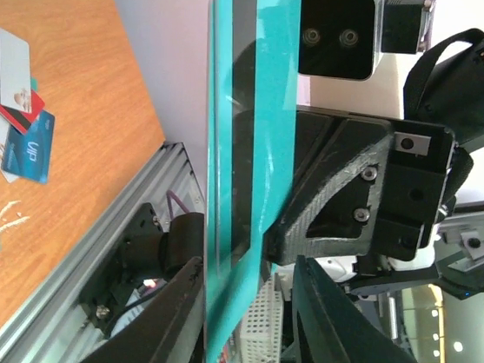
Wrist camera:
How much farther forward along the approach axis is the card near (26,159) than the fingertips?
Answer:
0.24m
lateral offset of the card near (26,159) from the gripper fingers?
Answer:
Left: 0.24m
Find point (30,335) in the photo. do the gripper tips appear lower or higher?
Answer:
Higher
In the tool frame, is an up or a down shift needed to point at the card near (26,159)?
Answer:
Down
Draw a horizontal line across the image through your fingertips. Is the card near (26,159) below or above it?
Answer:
Above
